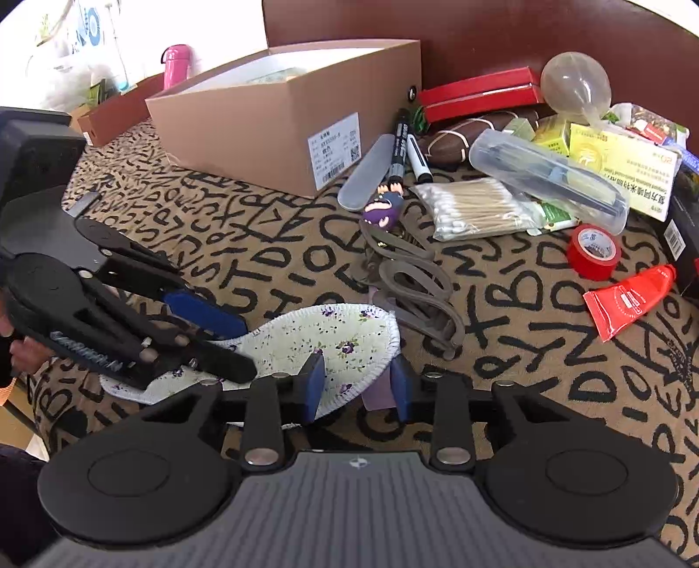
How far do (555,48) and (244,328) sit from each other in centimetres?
46.0

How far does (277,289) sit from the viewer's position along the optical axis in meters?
0.238

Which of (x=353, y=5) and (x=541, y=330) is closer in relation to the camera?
(x=541, y=330)

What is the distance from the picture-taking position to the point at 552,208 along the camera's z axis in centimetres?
25.8

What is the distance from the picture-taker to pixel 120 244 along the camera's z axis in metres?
0.177

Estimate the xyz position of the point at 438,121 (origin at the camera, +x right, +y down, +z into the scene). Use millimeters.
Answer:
(94, -191, 347)

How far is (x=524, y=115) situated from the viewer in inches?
11.93

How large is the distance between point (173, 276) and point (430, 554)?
21.3cm

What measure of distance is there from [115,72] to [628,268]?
1.594 metres

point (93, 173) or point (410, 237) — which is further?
point (93, 173)

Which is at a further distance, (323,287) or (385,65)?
(385,65)

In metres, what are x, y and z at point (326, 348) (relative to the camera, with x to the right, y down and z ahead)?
(-0.016, 0.032, 0.159)

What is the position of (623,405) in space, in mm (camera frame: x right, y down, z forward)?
(167, 78, 145)

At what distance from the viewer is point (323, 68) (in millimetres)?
241

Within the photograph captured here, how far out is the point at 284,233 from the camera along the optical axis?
0.279m

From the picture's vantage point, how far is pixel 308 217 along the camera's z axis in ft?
0.945

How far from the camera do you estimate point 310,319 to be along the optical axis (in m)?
0.190

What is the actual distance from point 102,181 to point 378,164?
1.716ft

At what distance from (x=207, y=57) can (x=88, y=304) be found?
80.0 cm

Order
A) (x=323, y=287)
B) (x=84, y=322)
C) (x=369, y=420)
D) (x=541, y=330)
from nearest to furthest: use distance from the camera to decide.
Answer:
1. (x=84, y=322)
2. (x=369, y=420)
3. (x=541, y=330)
4. (x=323, y=287)

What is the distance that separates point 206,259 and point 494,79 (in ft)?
1.111

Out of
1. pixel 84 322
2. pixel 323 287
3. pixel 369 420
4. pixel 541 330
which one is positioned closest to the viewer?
pixel 84 322

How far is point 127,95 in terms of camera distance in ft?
2.039
